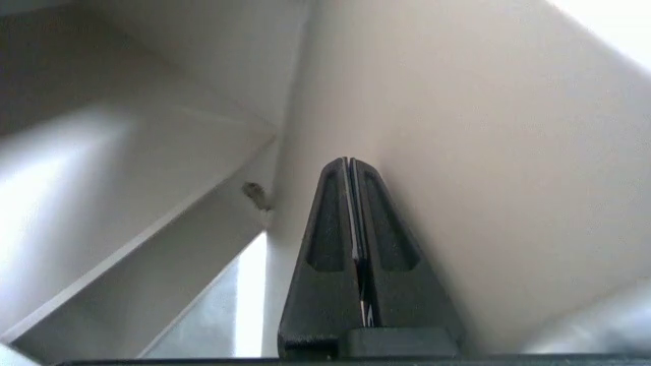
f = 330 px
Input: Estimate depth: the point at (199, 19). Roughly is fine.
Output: 38cm
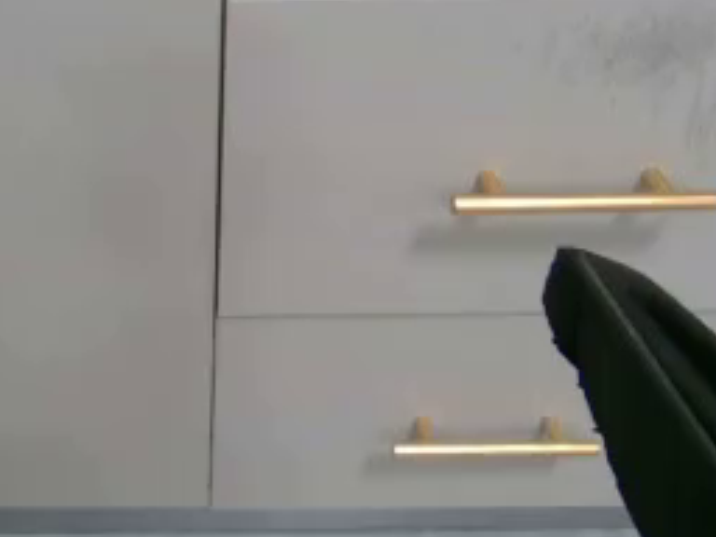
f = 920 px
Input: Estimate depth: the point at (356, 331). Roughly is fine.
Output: 67cm
